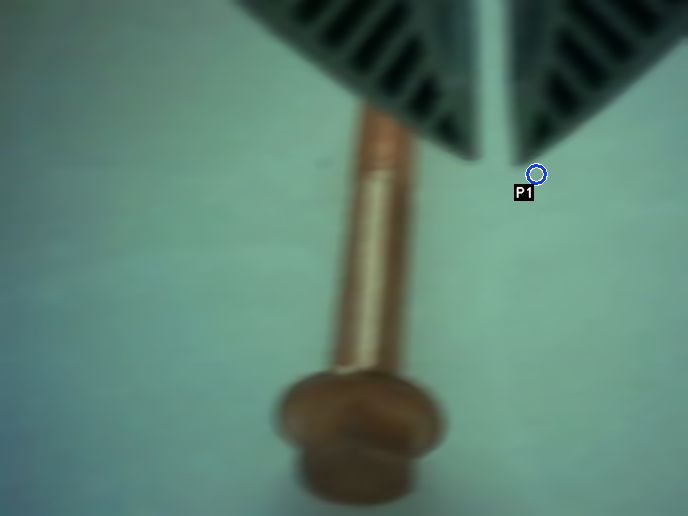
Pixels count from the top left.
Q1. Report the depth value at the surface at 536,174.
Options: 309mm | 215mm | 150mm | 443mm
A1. 150mm

